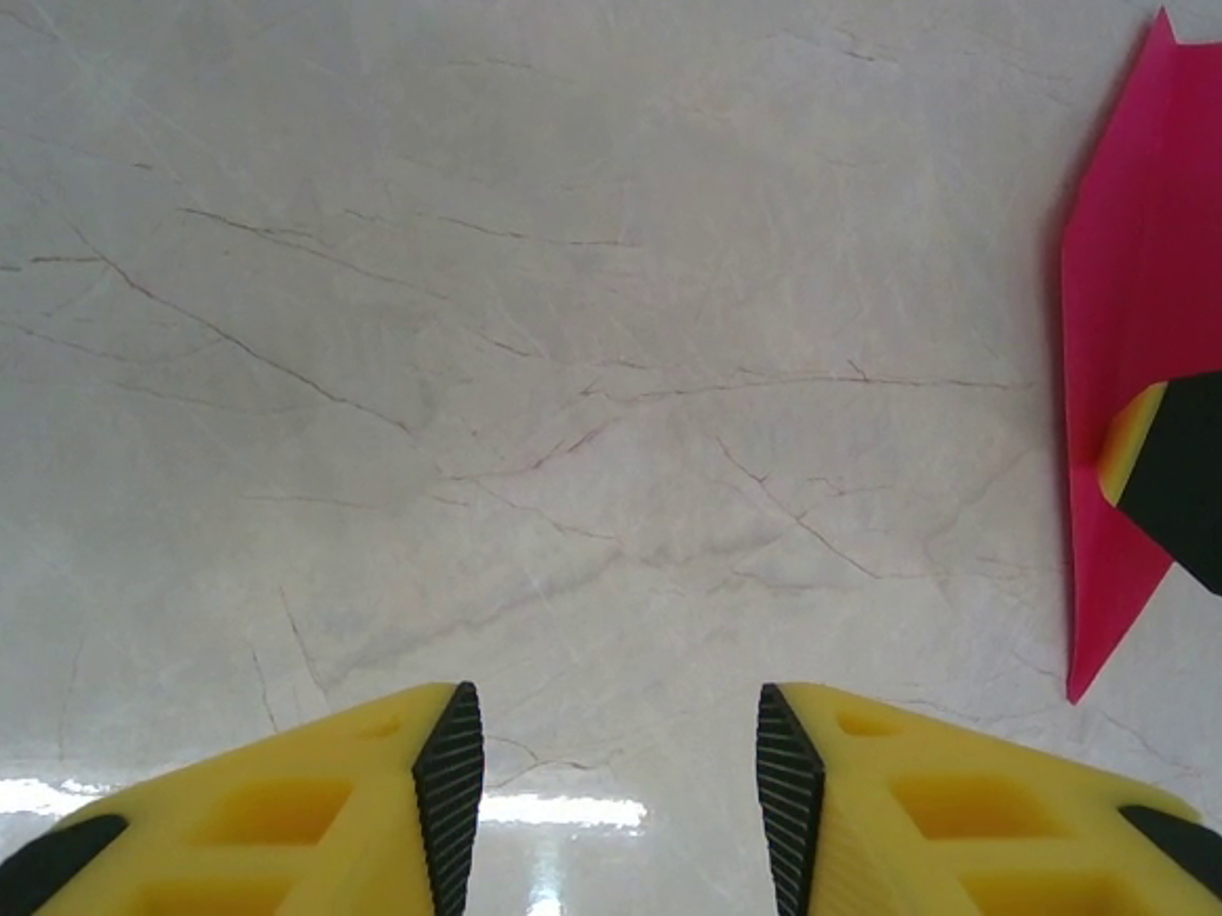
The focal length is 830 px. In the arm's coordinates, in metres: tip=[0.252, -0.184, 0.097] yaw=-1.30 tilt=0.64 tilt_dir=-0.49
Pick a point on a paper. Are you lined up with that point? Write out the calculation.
Paper: at (1183, 226)
Spot straight below the gripper: (432, 588)
Error right in the image ≈ 0.228 m
Error up in the image ≈ 0.088 m
Image right, in the arm's axes = (cos(yaw), sin(yaw)) = (cos(-1.30), sin(-1.30)) = (0.267, -0.964)
Image up, in the arm's axes = (-sin(yaw), cos(yaw)) = (0.964, 0.267)
Move = error right × image right + error up × image up = 0.228 × (0.267, -0.964) + 0.088 × (0.964, 0.267) = (0.146, -0.196) m
Target = tip + move = (0.252, -0.184) + (0.146, -0.196) = (0.398, -0.380) m
Length of the move = √(0.146² + (-0.196)²) = 0.244 m
Lined up (within 0.02 m)? 0.244 ≥ 0.02, so no
